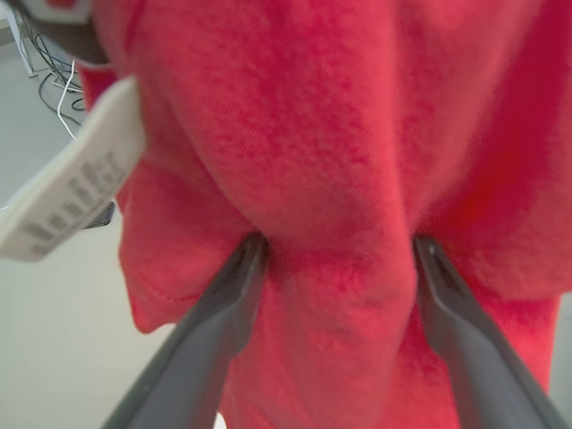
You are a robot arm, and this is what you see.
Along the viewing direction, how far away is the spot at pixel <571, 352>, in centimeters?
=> Roughly 51.7 centimeters.
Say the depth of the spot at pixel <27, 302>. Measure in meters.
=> Around 0.767 meters.
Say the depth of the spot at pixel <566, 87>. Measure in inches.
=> Close to 2.9 inches.
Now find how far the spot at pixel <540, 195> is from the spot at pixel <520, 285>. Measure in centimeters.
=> 2.6 centimeters
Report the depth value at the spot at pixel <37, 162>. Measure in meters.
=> Around 1.169 meters.
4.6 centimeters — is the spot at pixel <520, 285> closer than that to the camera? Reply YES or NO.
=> NO
